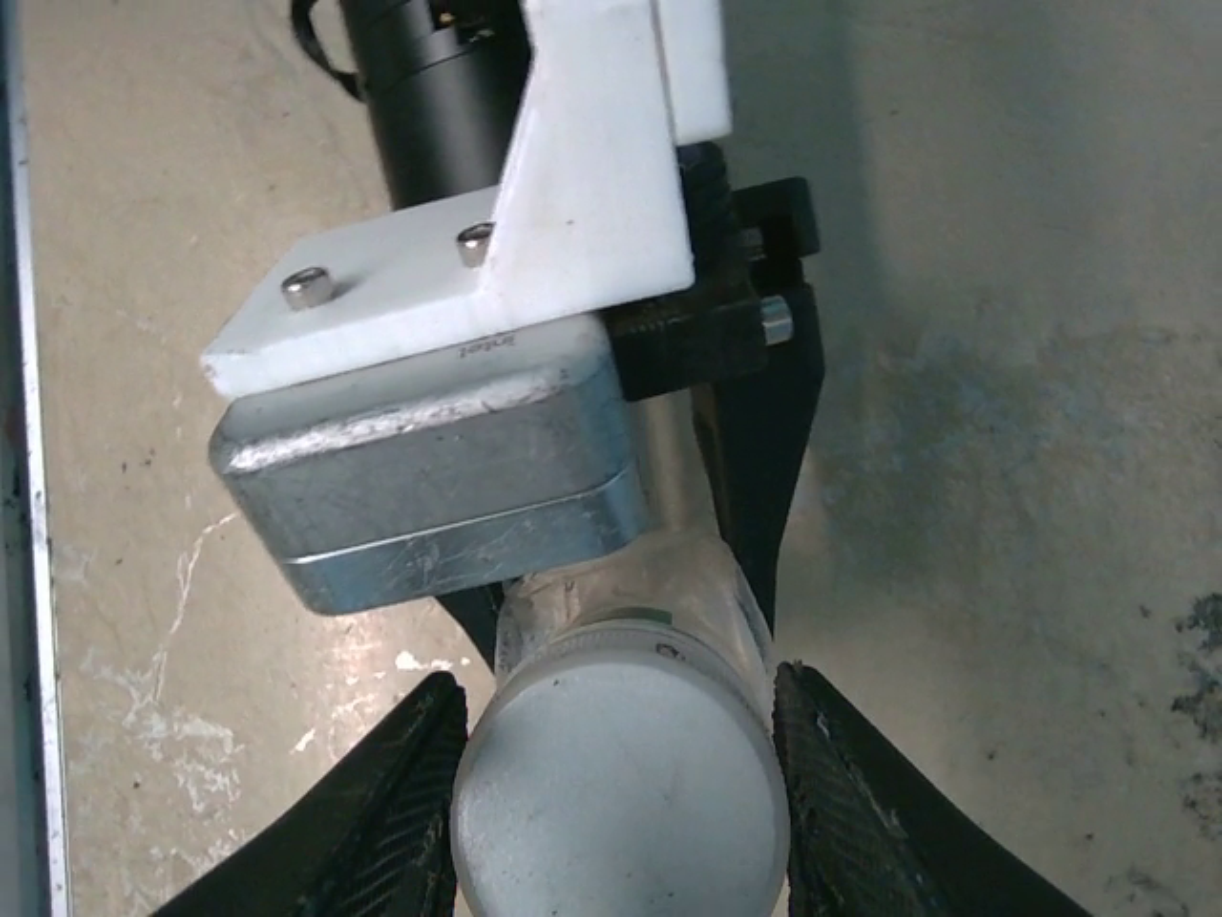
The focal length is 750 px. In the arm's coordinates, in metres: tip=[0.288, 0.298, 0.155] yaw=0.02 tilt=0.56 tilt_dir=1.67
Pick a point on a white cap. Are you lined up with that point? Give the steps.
White cap: pixel (621, 812)
Where the gripper would land: (622, 709)
Gap right in the image ≈ 0.000 m
Gap up in the image ≈ -0.008 m
Image right, in the arm's axes = (cos(yaw), sin(yaw)) = (cos(0.02), sin(0.02)) = (1.000, 0.020)
Image up, in the arm's axes = (-sin(yaw), cos(yaw)) = (-0.020, 1.000)
Move = gap right × image right + gap up × image up = 0.000 × (1.000, 0.020) + (-0.008) × (-0.020, 1.000) = (0.000, -0.008) m
Target = tip + move = (0.288, 0.298) + (0.000, -0.008) = (0.288, 0.290) m
Length of the move = √(0.000² + (-0.008)²) = 0.008 m
Lined up (within 0.02 m)? 0.008 < 0.02, so yes
